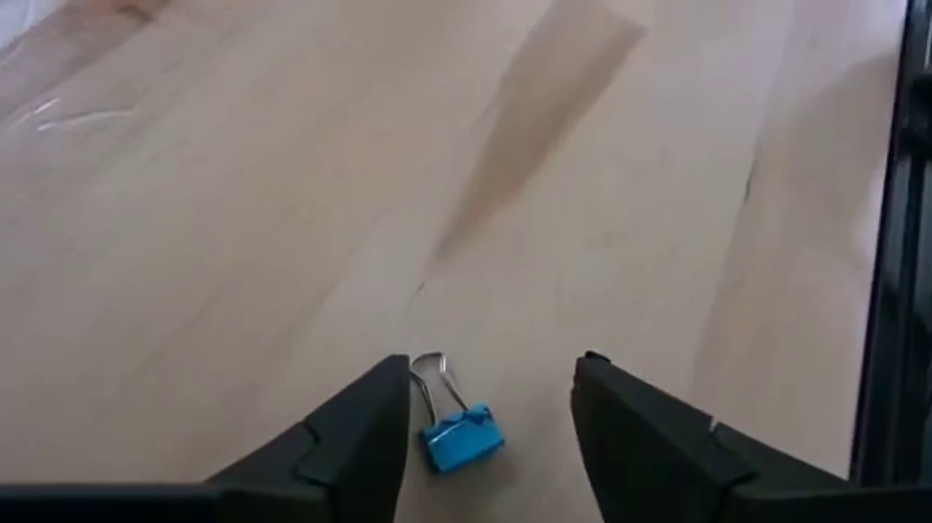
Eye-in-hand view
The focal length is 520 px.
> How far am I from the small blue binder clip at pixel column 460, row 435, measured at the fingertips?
1.4 centimeters, roughly.
